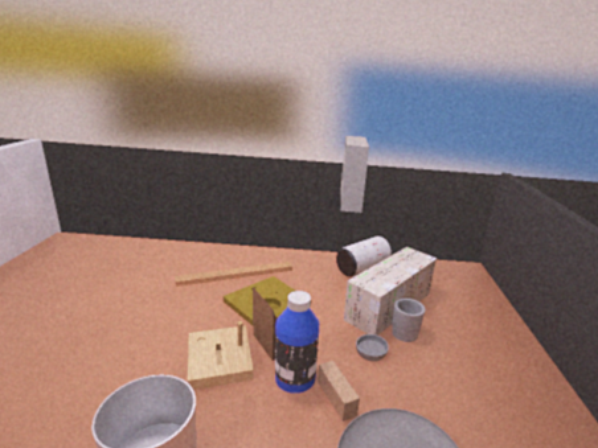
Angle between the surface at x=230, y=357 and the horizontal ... 0°
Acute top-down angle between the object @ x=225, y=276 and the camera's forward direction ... 70°
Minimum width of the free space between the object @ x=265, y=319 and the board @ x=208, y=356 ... 1.2 cm
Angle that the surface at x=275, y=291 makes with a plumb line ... 89°
